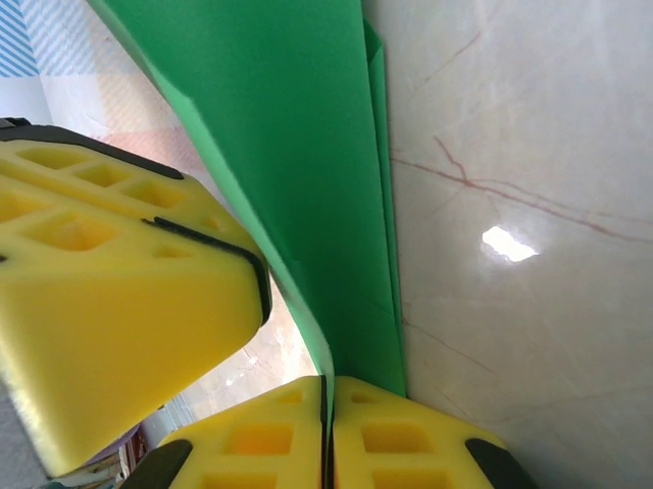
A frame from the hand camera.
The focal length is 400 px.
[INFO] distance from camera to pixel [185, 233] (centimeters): 7.1
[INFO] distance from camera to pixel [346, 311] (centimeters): 7.6
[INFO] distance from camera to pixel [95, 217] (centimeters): 6.7
